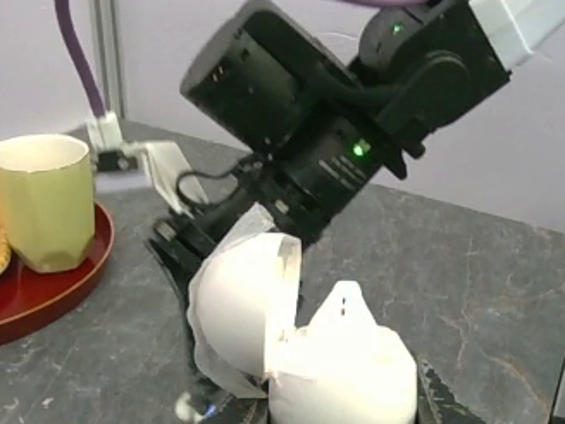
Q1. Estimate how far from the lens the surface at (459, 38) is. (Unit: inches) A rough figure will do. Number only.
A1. 14

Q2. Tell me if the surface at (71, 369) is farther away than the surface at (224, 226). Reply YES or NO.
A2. YES

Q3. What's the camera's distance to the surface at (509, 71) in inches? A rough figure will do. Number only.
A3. 15

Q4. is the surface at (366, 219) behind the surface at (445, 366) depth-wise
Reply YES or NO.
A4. YES

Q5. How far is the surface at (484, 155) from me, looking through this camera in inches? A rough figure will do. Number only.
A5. 33

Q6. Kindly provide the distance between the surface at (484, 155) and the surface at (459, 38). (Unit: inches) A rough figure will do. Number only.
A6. 20

